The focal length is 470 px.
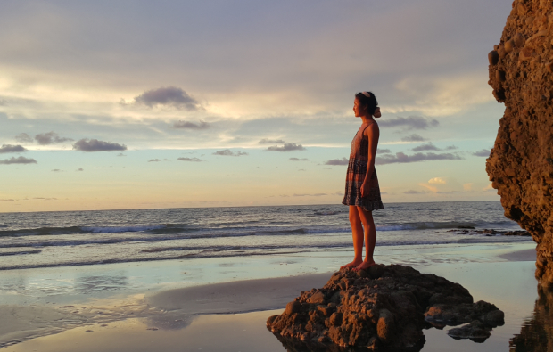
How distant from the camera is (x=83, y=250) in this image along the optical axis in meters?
16.5

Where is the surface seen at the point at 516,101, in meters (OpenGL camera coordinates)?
(3.04, 0.95, -5.93)

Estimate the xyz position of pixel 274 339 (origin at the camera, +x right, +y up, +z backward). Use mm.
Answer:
(-20, -1469, -4181)

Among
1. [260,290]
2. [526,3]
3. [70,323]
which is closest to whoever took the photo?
[70,323]

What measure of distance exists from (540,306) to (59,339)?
198 inches

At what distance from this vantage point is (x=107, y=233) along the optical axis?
87.6 ft

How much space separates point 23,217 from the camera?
57.9 m

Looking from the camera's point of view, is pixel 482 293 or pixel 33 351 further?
pixel 482 293

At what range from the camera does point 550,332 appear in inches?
162

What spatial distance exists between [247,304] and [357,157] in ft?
7.58

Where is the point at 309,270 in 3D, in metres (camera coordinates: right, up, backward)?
(0.66, -1.91, -9.41)

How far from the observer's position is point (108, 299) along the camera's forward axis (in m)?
6.39

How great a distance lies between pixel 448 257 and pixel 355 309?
786 cm

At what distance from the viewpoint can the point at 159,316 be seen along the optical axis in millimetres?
5292

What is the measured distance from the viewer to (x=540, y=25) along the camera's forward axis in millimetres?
5542

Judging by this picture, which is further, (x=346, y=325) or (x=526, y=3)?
(x=526, y=3)

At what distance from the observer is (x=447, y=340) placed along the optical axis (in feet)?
12.9

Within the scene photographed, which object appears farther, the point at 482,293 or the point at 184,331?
the point at 482,293

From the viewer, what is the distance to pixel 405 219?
134ft

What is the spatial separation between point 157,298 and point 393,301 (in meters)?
3.58

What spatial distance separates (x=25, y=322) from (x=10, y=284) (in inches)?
138

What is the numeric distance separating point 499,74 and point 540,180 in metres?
1.56

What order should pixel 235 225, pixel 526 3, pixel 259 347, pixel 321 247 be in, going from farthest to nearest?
pixel 235 225
pixel 321 247
pixel 526 3
pixel 259 347
